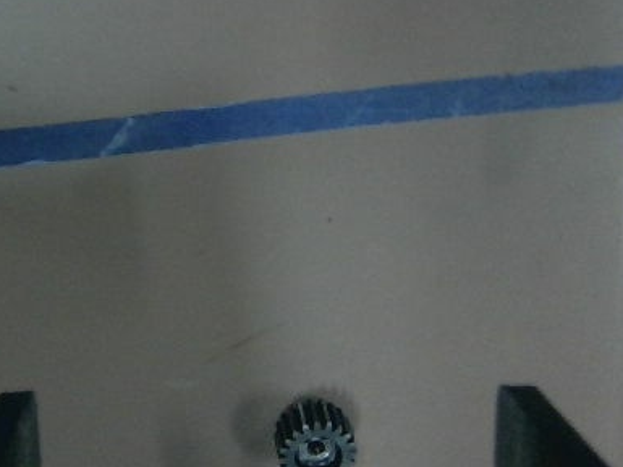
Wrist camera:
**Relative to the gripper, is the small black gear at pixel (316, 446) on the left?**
No

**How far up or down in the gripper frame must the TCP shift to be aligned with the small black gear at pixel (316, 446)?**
Down by 3.6 cm

